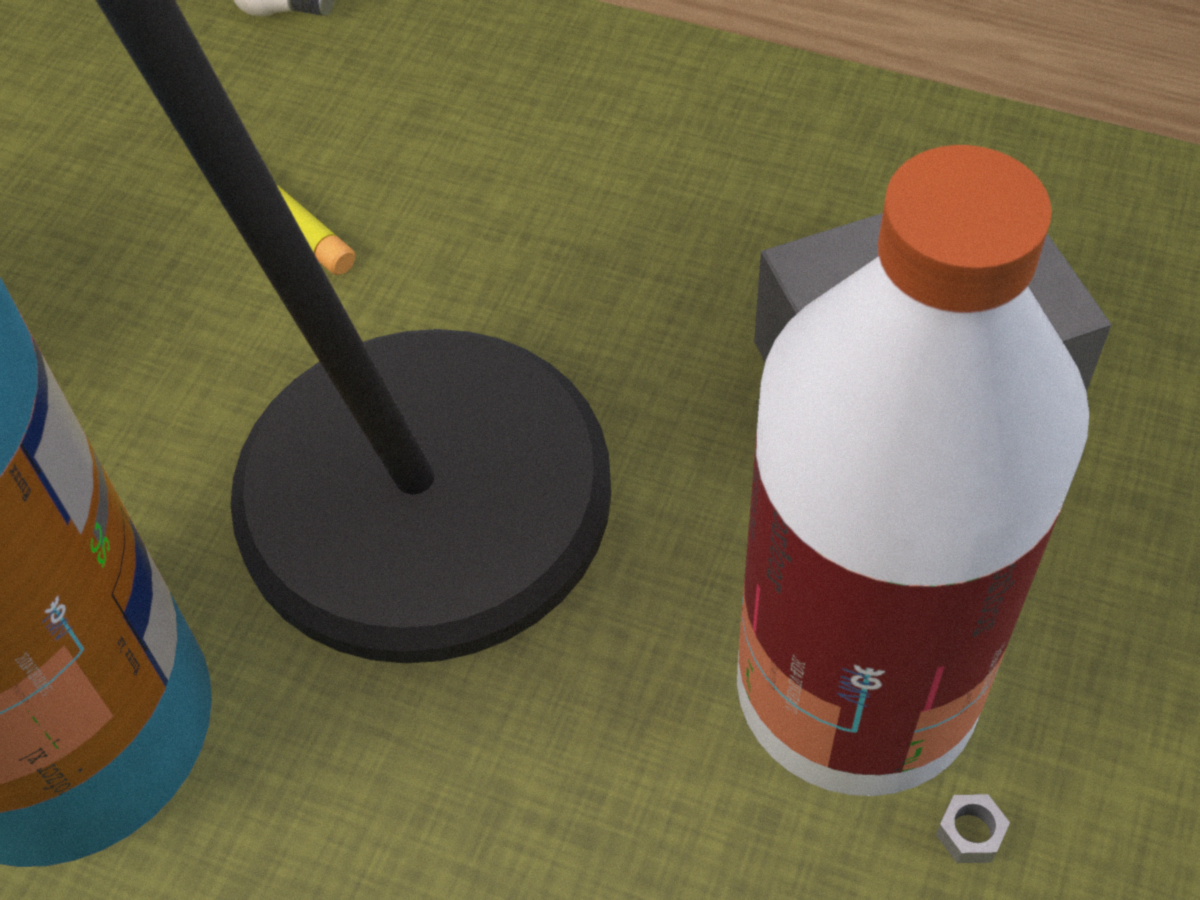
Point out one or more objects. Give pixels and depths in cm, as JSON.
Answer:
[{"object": "nut", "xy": [984, 813], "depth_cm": 43.3}]

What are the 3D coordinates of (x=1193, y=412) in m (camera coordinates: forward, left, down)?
(0.508, -0.189, -0.012)

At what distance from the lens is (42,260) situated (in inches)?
22.06

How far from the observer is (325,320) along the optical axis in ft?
1.240

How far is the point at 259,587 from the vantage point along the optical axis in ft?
1.545

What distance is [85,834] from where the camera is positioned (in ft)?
1.409

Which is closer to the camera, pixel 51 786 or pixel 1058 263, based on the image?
pixel 51 786

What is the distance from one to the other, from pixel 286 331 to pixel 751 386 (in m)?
0.157

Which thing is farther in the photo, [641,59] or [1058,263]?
[641,59]

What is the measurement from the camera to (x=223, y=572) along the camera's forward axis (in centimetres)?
48.8

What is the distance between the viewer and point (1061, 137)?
22.68 inches

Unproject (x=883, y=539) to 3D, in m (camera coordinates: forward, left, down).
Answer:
(0.329, -0.058, 0.018)

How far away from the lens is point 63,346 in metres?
0.539

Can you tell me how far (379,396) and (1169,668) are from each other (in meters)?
0.238

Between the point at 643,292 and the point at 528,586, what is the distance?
0.129 meters

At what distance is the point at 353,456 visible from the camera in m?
0.488

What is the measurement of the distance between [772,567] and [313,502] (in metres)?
0.166

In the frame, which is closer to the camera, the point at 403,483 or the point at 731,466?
the point at 403,483
